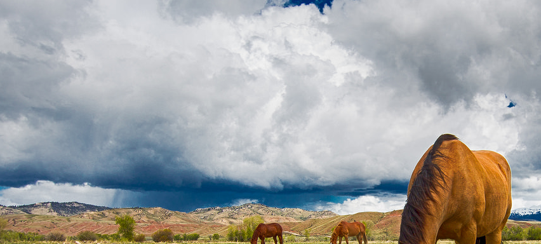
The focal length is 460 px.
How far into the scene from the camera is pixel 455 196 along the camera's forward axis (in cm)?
725

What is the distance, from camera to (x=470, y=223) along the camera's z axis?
7367 millimetres

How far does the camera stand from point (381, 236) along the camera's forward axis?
6468 centimetres

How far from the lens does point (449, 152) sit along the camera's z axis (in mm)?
7710

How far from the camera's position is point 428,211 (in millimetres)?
6699

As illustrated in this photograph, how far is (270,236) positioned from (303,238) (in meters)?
35.9

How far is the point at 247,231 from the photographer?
66.5 m

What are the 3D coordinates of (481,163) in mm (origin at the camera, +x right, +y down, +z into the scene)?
(4348, 878, 8638)

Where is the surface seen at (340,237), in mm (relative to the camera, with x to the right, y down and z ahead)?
(5567, 8943, 34272)

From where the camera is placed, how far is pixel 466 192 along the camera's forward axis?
24.0 ft

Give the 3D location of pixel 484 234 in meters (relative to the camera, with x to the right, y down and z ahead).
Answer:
(4.33, 2.33, 8.41)

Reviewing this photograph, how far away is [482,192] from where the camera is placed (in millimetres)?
7620

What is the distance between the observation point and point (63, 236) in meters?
65.7
